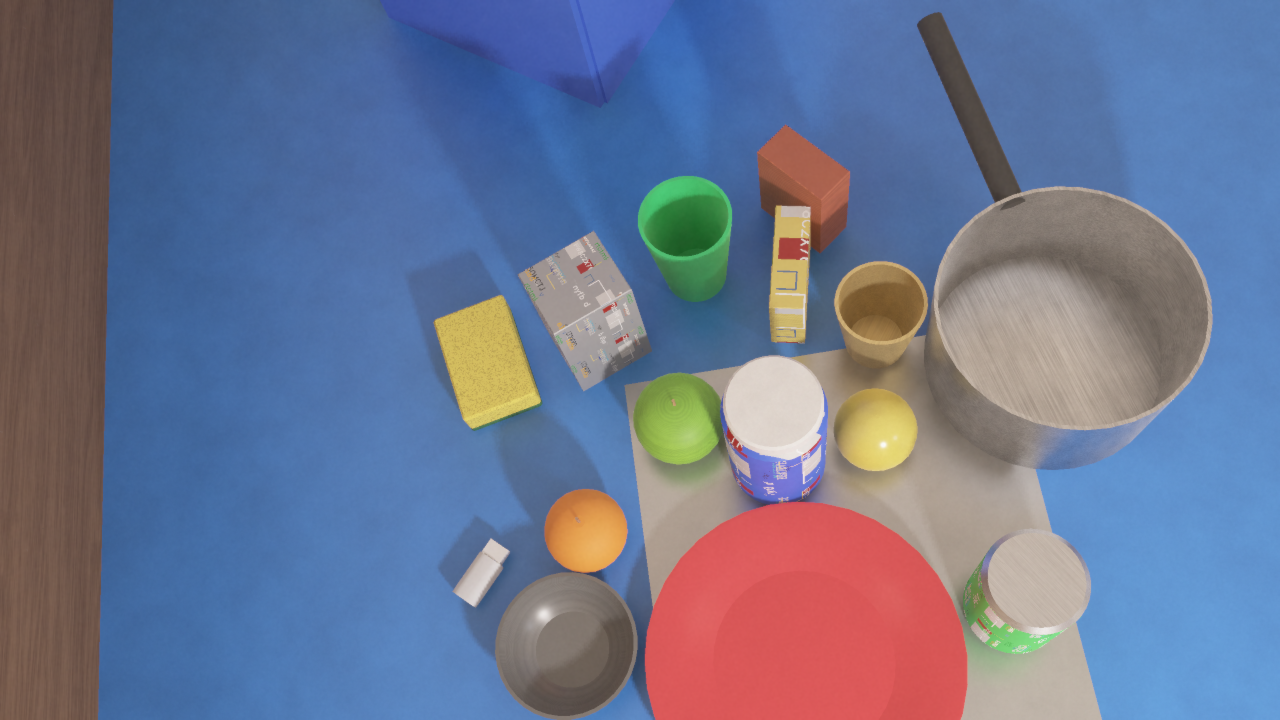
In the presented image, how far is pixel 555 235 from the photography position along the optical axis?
1079mm

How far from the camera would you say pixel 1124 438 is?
2.896 feet

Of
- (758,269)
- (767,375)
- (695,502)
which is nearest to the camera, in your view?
(767,375)

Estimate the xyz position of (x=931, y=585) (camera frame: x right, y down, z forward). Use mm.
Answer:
(227, 175, 898)

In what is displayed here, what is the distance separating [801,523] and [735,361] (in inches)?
6.25

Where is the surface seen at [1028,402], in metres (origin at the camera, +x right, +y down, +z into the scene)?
(0.322, 0.035, 0.957)

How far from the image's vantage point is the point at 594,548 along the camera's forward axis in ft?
2.983

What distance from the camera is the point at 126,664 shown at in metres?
0.983

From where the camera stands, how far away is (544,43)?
3.502 feet

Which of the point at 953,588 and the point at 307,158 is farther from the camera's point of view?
the point at 307,158

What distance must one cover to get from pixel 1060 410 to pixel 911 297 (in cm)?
15.5

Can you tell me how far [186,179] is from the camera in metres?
1.159

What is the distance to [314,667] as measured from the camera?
96.0 centimetres

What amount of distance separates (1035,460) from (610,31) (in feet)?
1.746

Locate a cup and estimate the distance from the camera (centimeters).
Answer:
(688, 231), 102.5 centimeters

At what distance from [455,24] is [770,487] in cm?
56.2

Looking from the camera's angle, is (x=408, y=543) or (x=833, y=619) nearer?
(x=833, y=619)

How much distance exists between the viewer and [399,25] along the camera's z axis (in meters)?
1.194

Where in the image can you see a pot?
(1055, 308)
